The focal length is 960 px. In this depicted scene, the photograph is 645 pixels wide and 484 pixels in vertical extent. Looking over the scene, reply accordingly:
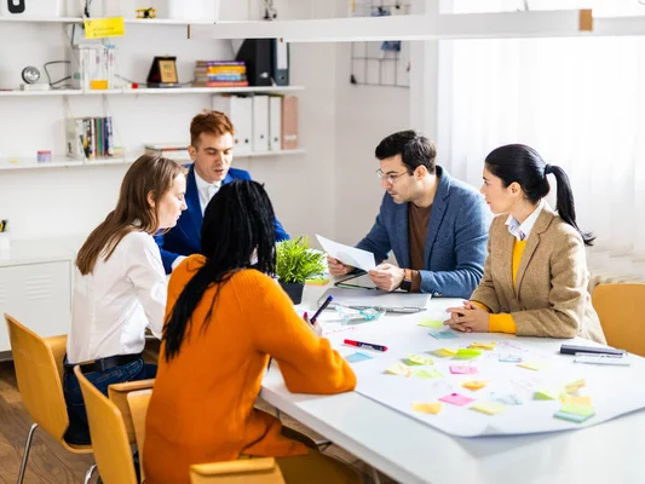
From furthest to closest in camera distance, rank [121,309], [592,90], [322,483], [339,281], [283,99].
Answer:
1. [283,99]
2. [592,90]
3. [339,281]
4. [121,309]
5. [322,483]

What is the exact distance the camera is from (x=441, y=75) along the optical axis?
4911mm

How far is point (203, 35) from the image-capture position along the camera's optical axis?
12.8 feet

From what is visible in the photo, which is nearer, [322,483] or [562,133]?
[322,483]

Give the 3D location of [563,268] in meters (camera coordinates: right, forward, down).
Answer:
(0.71, 2.83, 0.08)

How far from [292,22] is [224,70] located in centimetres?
218

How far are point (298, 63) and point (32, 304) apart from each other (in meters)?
2.16

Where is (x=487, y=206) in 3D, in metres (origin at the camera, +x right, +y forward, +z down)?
(0.60, 3.52, -0.13)

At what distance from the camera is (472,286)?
3279mm

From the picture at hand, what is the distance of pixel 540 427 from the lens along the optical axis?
2088mm

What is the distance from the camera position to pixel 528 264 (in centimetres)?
290

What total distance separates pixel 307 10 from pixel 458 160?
1.51 metres

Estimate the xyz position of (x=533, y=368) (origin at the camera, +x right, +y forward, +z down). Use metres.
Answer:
(0.54, 2.47, 0.33)

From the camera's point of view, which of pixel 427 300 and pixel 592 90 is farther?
pixel 592 90

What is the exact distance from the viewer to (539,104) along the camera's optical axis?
4339mm

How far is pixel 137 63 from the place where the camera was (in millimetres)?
5219

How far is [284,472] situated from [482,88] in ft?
9.29

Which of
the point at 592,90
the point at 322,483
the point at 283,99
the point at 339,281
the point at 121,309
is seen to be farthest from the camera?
the point at 283,99

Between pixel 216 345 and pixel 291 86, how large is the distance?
3.54 metres

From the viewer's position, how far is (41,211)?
5093 millimetres

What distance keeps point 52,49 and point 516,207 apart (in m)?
2.98

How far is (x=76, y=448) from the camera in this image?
2741mm
